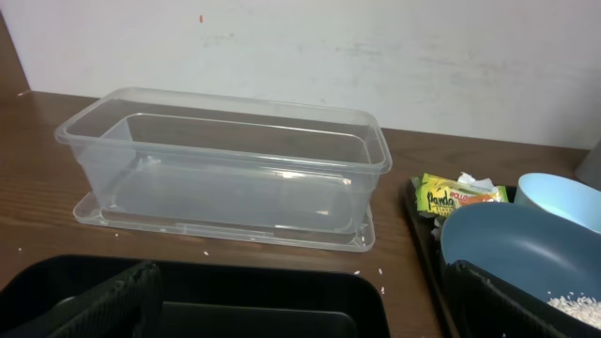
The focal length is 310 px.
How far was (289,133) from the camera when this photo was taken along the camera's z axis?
390 millimetres

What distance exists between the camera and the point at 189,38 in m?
0.54

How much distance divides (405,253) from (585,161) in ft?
1.46

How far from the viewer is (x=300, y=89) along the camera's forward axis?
1.911 feet

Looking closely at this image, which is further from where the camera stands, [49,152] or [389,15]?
[389,15]

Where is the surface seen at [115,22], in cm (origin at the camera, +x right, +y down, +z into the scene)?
(-32.5, -25.8, 52.7)

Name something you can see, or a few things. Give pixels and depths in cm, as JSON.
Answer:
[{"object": "black tray", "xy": [235, 281], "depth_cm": 24.5}]

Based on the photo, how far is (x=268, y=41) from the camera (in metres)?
0.54

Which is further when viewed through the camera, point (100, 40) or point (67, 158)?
point (100, 40)

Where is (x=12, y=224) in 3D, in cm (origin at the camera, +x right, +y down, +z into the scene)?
(-30.0, 5.7, 31.3)

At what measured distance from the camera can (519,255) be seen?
0.33 metres

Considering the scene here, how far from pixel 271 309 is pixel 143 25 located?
52.4 centimetres

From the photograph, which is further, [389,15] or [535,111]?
[535,111]

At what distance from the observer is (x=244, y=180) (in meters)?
0.30

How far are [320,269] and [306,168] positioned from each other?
104 mm

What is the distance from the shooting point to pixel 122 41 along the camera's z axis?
543 millimetres

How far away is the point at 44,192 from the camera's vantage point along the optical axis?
36.0 centimetres

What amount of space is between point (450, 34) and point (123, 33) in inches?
22.62
